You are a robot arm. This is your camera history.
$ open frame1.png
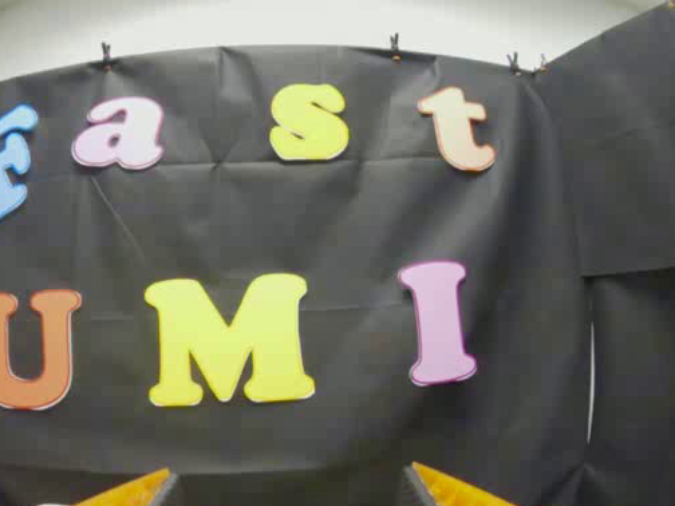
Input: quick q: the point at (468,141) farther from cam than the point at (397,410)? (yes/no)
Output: yes
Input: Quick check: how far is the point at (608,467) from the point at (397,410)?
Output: The actual distance between the point at (608,467) and the point at (397,410) is close to 56 centimeters.
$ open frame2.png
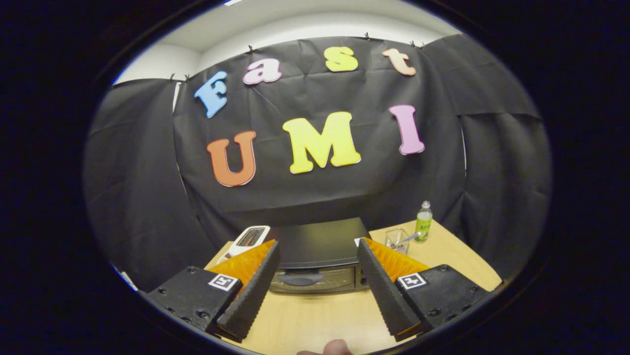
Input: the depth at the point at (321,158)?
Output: The camera is separated from the point at (321,158) by 76 centimeters.
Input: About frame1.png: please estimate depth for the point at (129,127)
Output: From the lens, the point at (129,127) is about 95 centimeters away.
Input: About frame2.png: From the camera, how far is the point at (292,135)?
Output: Looking through the camera, the point at (292,135) is about 75 centimeters away.
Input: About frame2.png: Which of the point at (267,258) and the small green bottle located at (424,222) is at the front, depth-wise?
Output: Comparing the point at (267,258) and the small green bottle located at (424,222), the smaller distance from the camera belongs to the point at (267,258).
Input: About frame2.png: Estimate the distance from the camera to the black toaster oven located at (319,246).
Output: The black toaster oven located at (319,246) has a depth from the camera of 39 centimeters.
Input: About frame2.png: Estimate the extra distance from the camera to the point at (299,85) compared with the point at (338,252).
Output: Relative to the point at (338,252), the point at (299,85) is further back by 35 centimeters.
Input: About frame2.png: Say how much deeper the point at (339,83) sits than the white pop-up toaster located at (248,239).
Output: The point at (339,83) sits deeper in the scene than the white pop-up toaster located at (248,239), by 19 centimeters.
